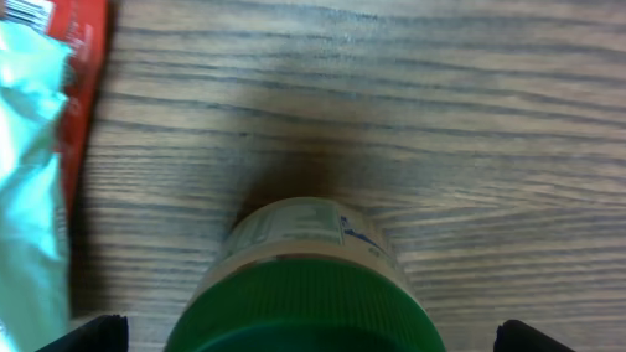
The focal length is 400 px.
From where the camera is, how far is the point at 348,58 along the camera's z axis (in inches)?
5.45

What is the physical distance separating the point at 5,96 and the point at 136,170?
0.049 m

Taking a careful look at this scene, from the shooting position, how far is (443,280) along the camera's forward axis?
0.153 meters

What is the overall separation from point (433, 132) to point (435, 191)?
2.2 centimetres

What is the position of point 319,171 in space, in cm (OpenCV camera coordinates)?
(0.2, -0.1, 14.5)

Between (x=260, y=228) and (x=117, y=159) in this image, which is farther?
(x=117, y=159)

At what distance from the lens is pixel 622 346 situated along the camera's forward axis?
159 mm

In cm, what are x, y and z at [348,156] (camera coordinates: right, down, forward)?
(1.3, -0.7, 14.4)

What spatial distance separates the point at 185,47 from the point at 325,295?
102mm

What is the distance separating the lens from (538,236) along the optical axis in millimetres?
150

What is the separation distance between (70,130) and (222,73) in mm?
53

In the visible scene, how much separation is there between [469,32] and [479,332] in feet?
0.373

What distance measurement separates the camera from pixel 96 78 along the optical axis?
0.454 feet

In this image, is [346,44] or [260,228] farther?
[346,44]

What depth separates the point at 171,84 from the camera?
13.9 cm

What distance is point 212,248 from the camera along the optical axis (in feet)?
0.492

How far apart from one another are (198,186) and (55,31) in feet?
0.217

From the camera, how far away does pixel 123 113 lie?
14.1 cm

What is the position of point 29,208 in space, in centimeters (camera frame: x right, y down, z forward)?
(-8.4, 1.0, 11.8)

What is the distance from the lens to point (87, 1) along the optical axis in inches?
5.03
